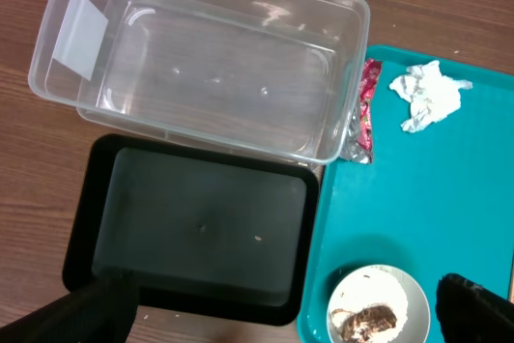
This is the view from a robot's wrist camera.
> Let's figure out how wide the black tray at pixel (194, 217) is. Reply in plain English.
Best guess: 0.277 metres.
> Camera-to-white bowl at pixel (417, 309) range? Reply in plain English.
Maybe 0.379 metres.
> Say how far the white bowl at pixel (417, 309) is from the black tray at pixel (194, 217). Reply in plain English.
About 0.297 metres, straight-line.
